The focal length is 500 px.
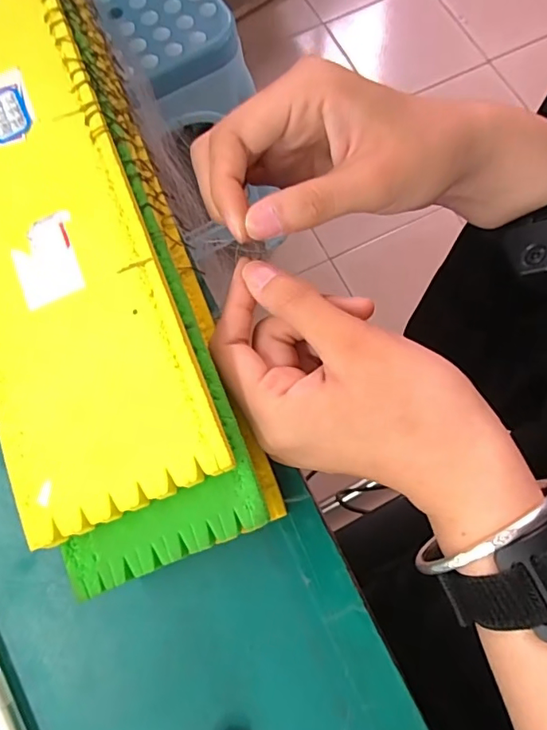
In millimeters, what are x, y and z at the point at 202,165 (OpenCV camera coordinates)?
(-33, -92, 234)

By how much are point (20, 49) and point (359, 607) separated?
299mm

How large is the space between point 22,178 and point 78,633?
198 millimetres

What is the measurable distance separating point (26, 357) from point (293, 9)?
1.502 m

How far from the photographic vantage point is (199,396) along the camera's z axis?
18.8cm

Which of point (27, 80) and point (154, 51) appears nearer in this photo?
point (27, 80)

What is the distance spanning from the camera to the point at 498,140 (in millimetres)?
248

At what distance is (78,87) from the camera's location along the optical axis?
0.758ft

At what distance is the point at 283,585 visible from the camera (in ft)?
0.713

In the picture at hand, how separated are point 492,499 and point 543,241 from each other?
143 mm

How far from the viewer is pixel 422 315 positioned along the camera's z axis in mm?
575

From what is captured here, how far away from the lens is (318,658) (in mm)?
209

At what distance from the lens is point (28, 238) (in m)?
0.213

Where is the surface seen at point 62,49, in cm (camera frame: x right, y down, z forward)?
(-9.9, -14.8, 23.7)

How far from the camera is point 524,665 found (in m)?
0.180

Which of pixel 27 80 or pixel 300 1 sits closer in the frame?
pixel 27 80

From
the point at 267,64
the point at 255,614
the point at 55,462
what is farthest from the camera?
the point at 267,64

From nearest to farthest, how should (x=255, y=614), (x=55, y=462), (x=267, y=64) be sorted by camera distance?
(x=55, y=462) → (x=255, y=614) → (x=267, y=64)

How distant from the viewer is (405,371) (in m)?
0.199

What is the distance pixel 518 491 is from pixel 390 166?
0.474ft

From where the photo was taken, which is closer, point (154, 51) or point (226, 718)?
point (226, 718)

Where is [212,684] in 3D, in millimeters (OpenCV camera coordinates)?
(-26, 134, 208)

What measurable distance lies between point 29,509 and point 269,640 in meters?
0.113
